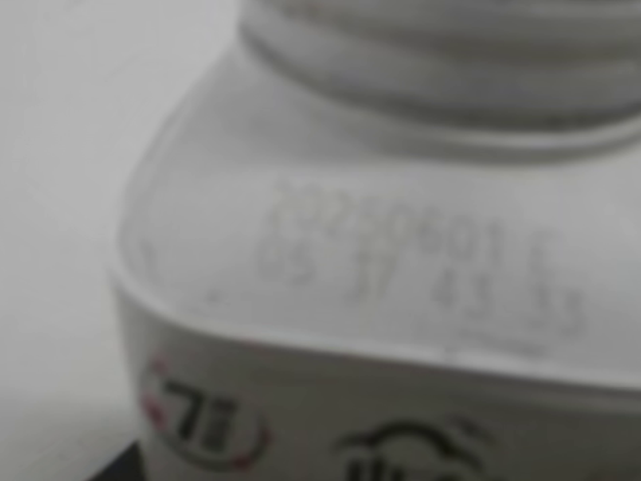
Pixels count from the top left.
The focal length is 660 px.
How much further from the camera does the point at (42, 130) appear to be than the point at (79, 403)?
=> Approximately 0.100 m.
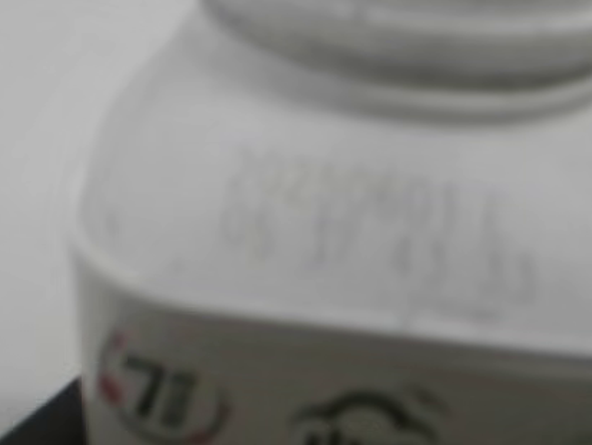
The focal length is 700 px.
How much further from the camera does the point at (33, 38) appear to be than the point at (46, 148)?
=> Approximately 0.064 m.
